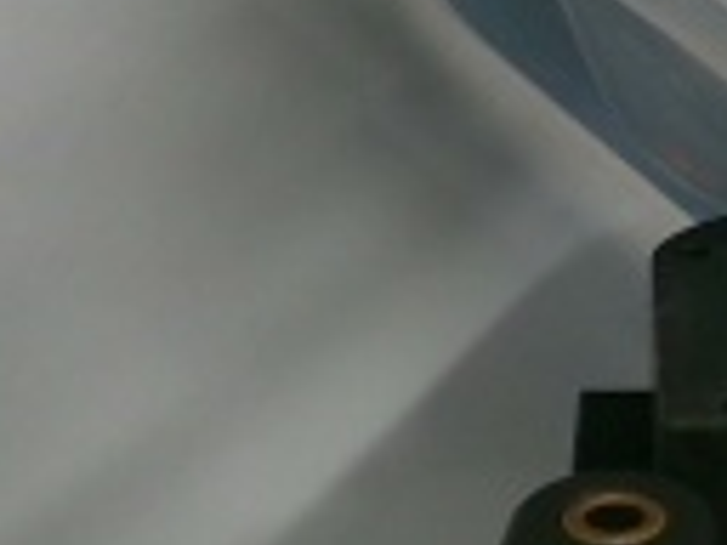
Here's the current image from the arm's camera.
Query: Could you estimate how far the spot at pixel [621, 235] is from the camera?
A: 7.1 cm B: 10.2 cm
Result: B
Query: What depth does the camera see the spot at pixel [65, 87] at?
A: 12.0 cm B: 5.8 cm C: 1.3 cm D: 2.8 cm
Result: A
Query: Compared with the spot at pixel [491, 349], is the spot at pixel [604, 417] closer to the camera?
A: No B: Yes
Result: B
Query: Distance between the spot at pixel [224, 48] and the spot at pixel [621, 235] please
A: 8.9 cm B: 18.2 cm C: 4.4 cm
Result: C
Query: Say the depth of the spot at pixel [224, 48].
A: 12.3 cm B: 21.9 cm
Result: A
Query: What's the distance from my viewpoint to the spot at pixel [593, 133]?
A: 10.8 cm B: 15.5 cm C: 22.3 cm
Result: A
